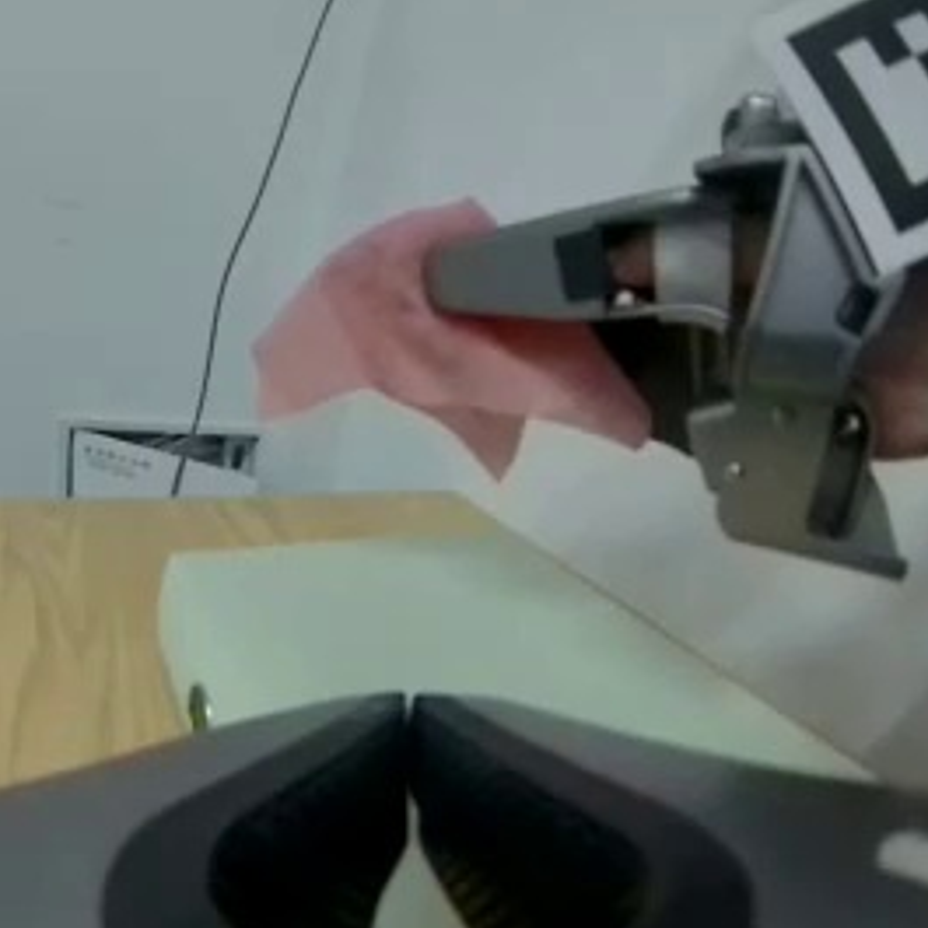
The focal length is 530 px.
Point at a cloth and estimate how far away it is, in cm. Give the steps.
Location: (365, 327)
Opposite edges: (402, 216), (457, 437)
Size in pixels = sqrt((457 - 402)^2 + (437 - 216)^2) = 228 px
Physical size ≈ 9.1 cm
Distance from the camera = focal length * physical size / size in pixels = 530 * 9.1 / 228 = 21.2 cm
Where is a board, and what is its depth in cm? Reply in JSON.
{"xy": [390, 611], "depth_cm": 25.3}
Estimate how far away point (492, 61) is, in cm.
59.9
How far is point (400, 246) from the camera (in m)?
0.198
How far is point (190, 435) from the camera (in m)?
0.762
